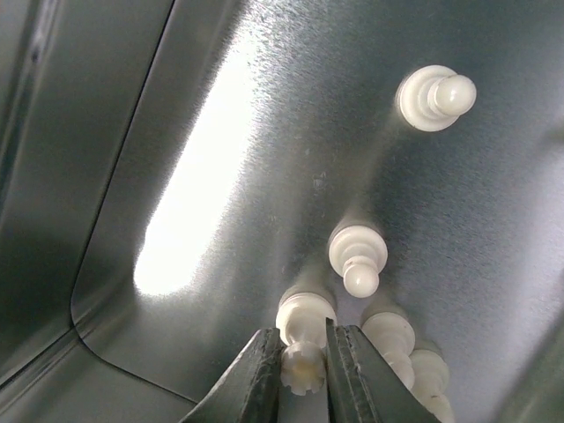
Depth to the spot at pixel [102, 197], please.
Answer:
I'd estimate 0.111 metres.
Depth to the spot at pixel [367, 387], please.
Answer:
I'd estimate 0.061 metres.
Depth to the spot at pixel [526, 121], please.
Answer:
I'd estimate 0.095 metres.
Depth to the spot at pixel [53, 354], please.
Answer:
I'd estimate 0.114 metres.
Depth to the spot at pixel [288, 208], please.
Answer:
I'd estimate 0.108 metres.
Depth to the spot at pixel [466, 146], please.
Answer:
I'd estimate 0.098 metres.
